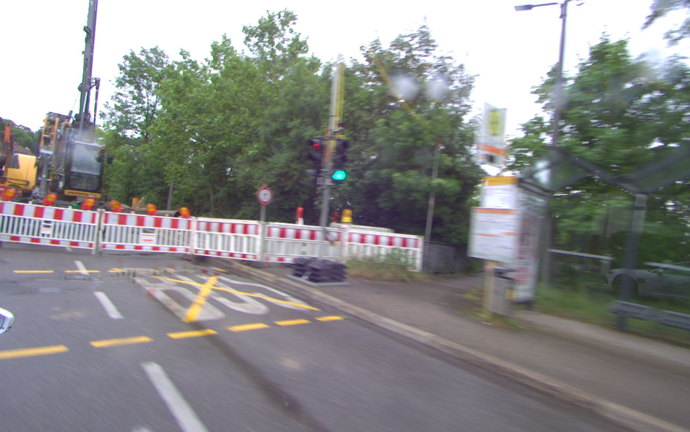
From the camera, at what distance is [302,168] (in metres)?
14.5

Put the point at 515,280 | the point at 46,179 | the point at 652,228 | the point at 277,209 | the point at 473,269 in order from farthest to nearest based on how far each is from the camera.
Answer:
1. the point at 277,209
2. the point at 473,269
3. the point at 46,179
4. the point at 652,228
5. the point at 515,280

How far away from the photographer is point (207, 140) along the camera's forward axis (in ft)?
58.1

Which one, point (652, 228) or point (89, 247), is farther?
point (89, 247)

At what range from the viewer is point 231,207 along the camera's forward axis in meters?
19.0

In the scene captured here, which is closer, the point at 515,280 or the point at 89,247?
the point at 515,280

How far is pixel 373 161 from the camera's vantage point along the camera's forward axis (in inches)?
482

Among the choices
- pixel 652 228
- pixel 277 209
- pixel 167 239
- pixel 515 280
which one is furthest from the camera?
pixel 277 209

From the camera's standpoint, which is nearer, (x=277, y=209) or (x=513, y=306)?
(x=513, y=306)

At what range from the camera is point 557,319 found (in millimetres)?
6670

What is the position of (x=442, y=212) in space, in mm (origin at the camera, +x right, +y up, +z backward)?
(2883, 364, -10600)

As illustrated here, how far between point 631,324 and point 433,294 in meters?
3.59

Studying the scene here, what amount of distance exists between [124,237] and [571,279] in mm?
14907

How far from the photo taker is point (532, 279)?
22.9ft

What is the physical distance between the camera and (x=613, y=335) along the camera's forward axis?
5.78m

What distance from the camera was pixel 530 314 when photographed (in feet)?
22.3

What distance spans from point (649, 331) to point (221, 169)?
1761 centimetres

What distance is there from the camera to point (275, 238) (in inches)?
356

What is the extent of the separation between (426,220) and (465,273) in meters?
2.76

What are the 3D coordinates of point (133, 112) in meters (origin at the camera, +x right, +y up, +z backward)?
(-18.99, 9.68, -31.64)

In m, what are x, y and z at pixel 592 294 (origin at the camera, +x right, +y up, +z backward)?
(6.57, -1.77, -9.49)

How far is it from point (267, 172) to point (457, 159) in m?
7.21

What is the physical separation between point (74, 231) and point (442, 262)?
44.1 ft
